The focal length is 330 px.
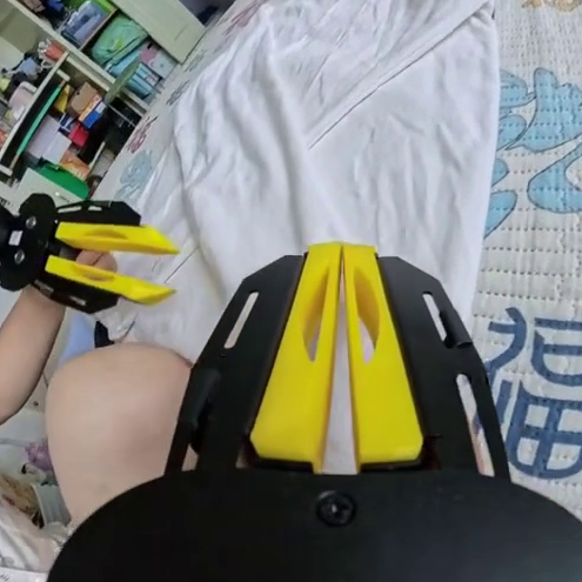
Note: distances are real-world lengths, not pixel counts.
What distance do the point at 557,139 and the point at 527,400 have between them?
25.4cm

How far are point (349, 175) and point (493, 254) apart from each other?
18.0cm

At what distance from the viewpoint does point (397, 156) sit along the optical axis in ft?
1.050

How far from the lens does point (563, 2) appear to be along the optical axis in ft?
0.812

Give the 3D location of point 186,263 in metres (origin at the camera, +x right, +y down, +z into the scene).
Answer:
(-0.159, -0.039, 0.496)

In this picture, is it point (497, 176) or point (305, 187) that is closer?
point (497, 176)

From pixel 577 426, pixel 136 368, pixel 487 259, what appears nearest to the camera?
pixel 577 426

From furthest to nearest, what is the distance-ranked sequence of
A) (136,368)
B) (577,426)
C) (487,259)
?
1. (136,368)
2. (487,259)
3. (577,426)

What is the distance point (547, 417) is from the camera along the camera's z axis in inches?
7.80

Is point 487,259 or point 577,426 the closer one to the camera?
point 577,426

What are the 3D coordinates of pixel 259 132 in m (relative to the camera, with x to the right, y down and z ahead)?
(-0.055, -0.246, 0.486)

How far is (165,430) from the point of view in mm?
368

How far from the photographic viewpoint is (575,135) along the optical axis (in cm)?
22.7

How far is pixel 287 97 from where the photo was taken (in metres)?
0.475

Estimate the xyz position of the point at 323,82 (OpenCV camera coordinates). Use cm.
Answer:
(4.1, -30.8, 43.5)

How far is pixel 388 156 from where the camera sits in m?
0.327

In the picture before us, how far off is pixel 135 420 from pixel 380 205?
35.8cm

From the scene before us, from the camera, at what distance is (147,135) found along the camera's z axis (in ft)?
3.475

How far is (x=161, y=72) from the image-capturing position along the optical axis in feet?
10.505

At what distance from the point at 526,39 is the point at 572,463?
48.2cm

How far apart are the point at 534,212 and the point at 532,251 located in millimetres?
39

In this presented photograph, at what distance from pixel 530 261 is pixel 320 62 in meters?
0.444

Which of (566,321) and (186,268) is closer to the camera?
(566,321)
